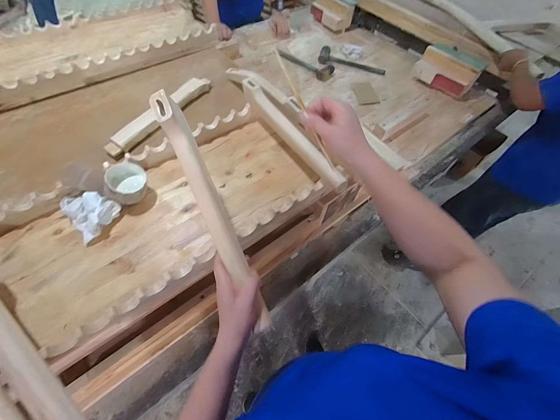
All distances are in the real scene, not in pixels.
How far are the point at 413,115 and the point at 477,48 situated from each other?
46.7 centimetres

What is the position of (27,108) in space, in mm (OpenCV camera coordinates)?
(-773, -313, 787)

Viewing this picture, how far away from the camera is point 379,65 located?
4.220 ft

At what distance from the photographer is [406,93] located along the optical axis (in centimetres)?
114.0

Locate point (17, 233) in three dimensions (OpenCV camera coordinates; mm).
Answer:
(-562, 50, 550)

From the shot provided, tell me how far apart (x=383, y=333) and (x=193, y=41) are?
5.228ft

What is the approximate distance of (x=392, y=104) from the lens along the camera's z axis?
1.089 meters

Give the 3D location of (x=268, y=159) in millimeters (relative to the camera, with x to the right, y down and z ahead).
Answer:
(-32, -137, 693)

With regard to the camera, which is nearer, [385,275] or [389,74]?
[389,74]

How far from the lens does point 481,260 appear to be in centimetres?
32.8

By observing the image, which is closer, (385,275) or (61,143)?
(61,143)

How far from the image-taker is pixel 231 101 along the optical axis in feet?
2.834

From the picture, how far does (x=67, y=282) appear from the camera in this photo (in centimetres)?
50.1

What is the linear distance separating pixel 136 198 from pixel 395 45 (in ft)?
5.197

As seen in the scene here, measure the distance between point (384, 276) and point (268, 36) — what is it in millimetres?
1469

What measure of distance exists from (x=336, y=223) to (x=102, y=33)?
1163mm

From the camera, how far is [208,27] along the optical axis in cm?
99.0

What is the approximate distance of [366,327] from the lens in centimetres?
135.6

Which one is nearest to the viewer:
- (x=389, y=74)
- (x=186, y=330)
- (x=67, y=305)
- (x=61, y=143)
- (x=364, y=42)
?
(x=67, y=305)

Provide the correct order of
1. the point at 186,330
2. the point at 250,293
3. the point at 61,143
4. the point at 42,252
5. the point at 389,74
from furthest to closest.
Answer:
the point at 389,74 > the point at 61,143 > the point at 186,330 > the point at 42,252 > the point at 250,293

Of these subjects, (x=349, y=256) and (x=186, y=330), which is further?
(x=349, y=256)

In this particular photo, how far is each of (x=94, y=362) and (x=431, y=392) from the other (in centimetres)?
69.0

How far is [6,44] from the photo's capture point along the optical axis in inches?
35.12
